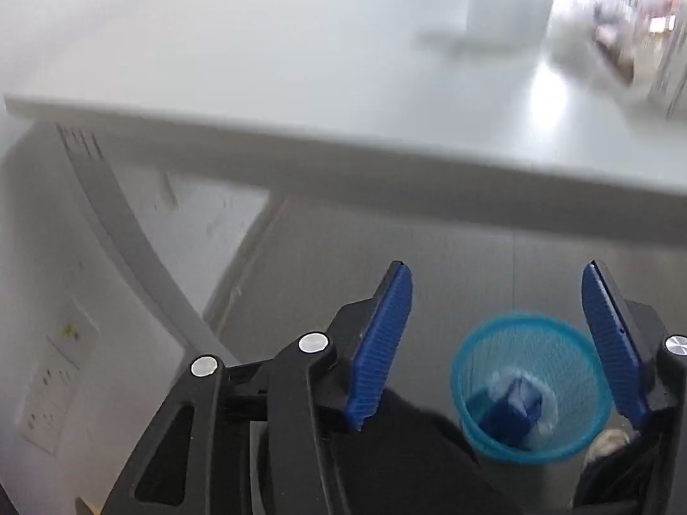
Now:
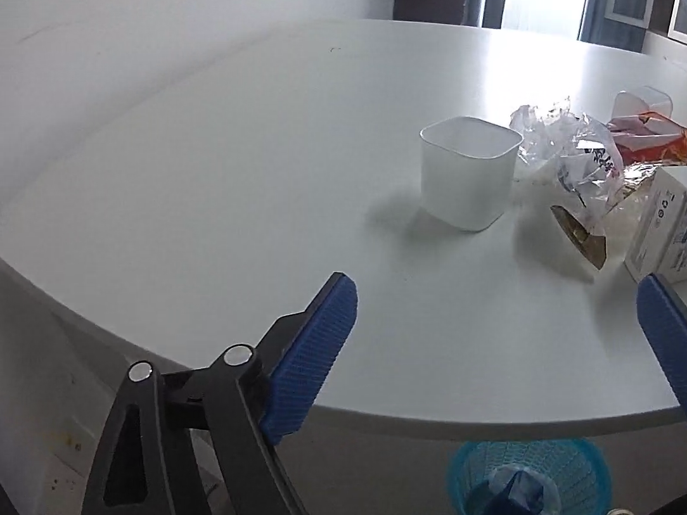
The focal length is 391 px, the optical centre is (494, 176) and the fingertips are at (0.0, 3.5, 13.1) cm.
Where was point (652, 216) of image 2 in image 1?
[674, 46]
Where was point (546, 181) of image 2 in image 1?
[579, 25]
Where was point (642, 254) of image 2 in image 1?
[666, 81]
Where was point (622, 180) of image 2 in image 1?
[647, 26]
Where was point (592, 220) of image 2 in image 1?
[623, 41]
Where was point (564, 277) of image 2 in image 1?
[596, 88]
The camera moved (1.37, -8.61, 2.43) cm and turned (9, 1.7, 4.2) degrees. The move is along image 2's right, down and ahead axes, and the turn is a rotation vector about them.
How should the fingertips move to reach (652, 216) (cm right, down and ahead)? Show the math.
Match in image 1: (674, 46)
Lens distortion: too large to triangulate
Depth: about 22.8 cm
Right of the camera: about 9.8 cm
Down from the camera: about 2.5 cm
From the fingertips = (right, down, depth) - fingertips = (9.8, 2.5, 22.8) - (0.0, 3.5, 13.1) = (9.8, -1.0, 9.7) cm
Would closing now pinch that exact spot? no
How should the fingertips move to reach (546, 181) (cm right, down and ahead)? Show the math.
Match in image 1: (579, 25)
Lens distortion: too large to triangulate
Depth: about 31.3 cm
Right of the camera = (x - centre x) * depth / focal length = (546 - 494) * 31.3 / 391 = 4.2 cm
Down from the camera = (y - centre y) * depth / focal length = (181 - 176) * 31.3 / 391 = 0.4 cm
From the fingertips = (right, down, depth) - fingertips = (4.2, 0.4, 31.3) - (0.0, 3.5, 13.1) = (4.2, -3.1, 18.2) cm
Would closing now pinch that exact spot? no
